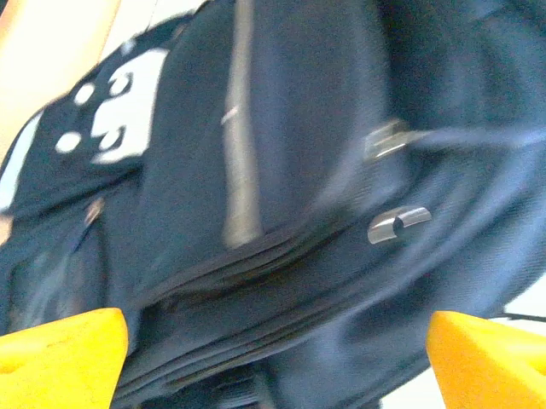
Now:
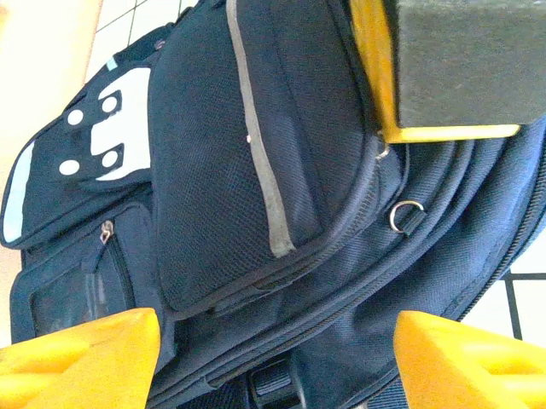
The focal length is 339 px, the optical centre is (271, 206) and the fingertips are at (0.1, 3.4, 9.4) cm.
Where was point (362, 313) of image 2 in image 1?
[347, 332]
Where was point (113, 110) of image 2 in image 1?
[121, 91]
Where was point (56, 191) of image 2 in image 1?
[52, 166]
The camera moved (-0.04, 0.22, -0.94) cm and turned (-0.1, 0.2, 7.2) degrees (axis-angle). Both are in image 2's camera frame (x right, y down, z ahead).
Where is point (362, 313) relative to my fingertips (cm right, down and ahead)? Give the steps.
In image 1: (347, 332)
Lens distortion: small
Without the rotation = (347, 332) rotated by (0.1, -0.2, -7.2) degrees = (361, 321)
Disparity in y = 321 - 313 = 8 px, too small to triangulate
Depth by eye: about 15.1 cm
Right of the camera = (x - centre x) * depth / focal length = (362 - 271) * 15.1 / 339 = 4.1 cm
Down from the camera = (y - centre y) * depth / focal length = (313 - 206) * 15.1 / 339 = 4.8 cm
Offset = (right, down, depth) - fingertips = (4.1, 4.8, 15.1) - (0.1, 3.4, 9.4) = (4.0, 1.4, 5.7) cm
If I closed now, would that point be between the fingertips? no
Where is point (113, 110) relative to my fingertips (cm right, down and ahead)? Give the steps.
In image 1: (121, 91)
Lens distortion: small
Without the rotation = (121, 91) rotated by (0.1, -0.2, -7.2) degrees = (106, 110)
Disparity in x = 106 - 113 = -7 px, too small to triangulate
Depth by eye: about 27.2 cm
Right of the camera: about -12.8 cm
Down from the camera: about -7.8 cm
Offset = (right, down, depth) - fingertips = (-12.8, -7.8, 27.2) - (0.1, 3.4, 9.4) = (-12.9, -11.2, 17.8) cm
If I closed now, would that point be between the fingertips? no
